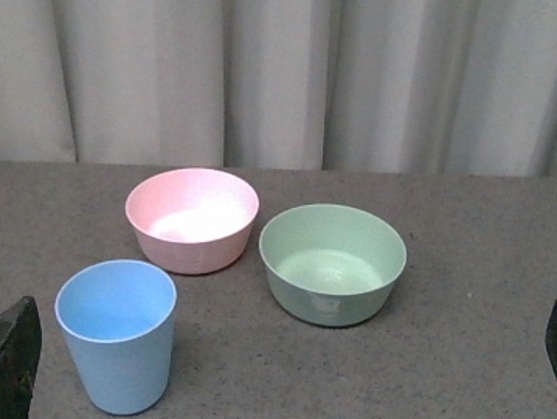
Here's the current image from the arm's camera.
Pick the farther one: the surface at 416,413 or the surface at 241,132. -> the surface at 241,132
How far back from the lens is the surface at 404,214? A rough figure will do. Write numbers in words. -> sixty-four centimetres
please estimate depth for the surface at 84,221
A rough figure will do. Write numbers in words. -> sixty-one centimetres
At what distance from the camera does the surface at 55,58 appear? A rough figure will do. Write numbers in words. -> sixty-four centimetres
